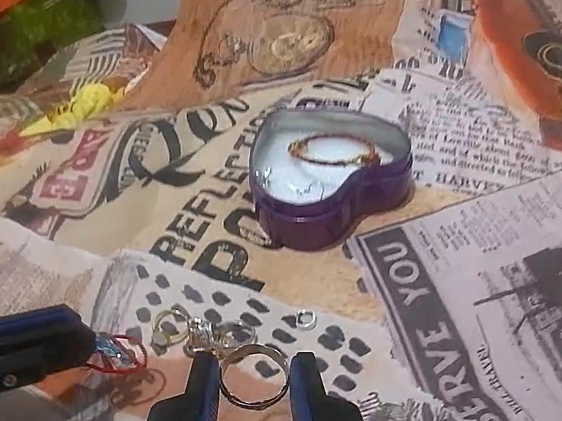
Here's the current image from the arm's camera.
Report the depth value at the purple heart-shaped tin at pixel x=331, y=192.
21.8 cm
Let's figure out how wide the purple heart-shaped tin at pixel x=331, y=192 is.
9.6 cm
